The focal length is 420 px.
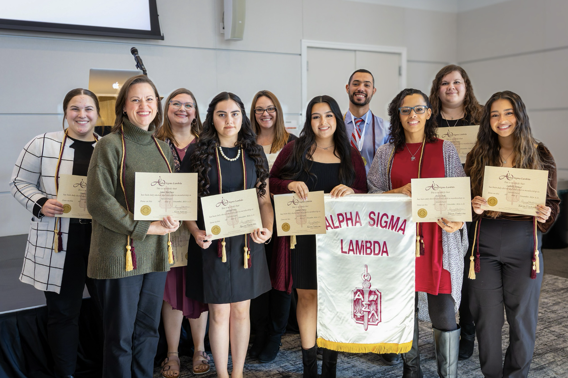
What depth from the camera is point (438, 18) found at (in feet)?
23.7

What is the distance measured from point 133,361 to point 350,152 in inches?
63.6

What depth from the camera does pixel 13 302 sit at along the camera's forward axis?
8.57 ft

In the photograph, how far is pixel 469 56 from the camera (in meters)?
7.28

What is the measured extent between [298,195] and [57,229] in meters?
1.35

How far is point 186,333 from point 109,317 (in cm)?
114

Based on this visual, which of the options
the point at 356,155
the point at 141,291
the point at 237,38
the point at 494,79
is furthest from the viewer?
the point at 494,79

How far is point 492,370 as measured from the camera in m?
2.27

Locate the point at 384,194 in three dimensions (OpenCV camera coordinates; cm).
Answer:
(54, 3, 224)

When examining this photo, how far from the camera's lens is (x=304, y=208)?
2.23 meters

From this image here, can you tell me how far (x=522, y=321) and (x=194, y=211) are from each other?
5.86 ft

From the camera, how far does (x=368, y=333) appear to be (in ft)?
7.73

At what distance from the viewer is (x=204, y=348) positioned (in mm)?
2998

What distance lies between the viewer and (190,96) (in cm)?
279

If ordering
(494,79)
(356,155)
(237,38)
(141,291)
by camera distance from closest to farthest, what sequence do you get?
(141,291), (356,155), (237,38), (494,79)

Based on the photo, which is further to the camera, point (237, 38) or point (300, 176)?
point (237, 38)

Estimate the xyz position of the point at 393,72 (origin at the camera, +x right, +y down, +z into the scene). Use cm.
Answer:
(182, -194, 697)

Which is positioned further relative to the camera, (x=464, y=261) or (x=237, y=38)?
(x=237, y=38)

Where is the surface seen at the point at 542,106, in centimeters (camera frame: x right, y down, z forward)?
(388, -124, 629)

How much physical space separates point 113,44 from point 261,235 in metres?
3.99

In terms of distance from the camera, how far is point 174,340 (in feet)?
9.09

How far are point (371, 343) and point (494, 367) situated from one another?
2.16 ft
